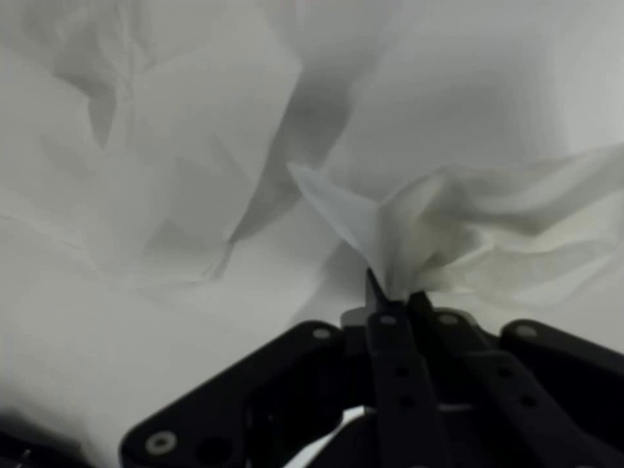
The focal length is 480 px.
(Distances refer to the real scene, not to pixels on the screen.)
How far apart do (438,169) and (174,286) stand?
0.363 ft

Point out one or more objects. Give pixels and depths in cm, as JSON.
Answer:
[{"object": "white napkin", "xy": [493, 221], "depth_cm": 15.0}]

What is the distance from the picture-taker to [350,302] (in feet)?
0.610

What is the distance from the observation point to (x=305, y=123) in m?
0.145

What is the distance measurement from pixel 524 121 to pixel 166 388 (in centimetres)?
19.2

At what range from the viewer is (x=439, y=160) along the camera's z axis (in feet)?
0.487

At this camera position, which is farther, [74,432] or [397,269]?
[74,432]

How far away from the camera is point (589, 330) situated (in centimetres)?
18.3

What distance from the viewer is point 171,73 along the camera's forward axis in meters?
0.139

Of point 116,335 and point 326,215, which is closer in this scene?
point 326,215

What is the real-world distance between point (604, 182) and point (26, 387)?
0.267 m

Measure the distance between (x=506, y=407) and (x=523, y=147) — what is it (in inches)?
3.34

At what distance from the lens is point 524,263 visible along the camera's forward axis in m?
0.157

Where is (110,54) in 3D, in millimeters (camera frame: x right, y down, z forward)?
(-59, -52, 139)

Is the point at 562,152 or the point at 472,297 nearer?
the point at 562,152

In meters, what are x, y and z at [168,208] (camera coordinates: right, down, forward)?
(-0.051, -0.009, 0.168)

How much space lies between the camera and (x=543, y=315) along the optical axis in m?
0.179

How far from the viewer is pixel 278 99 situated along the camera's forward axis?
14.1 centimetres
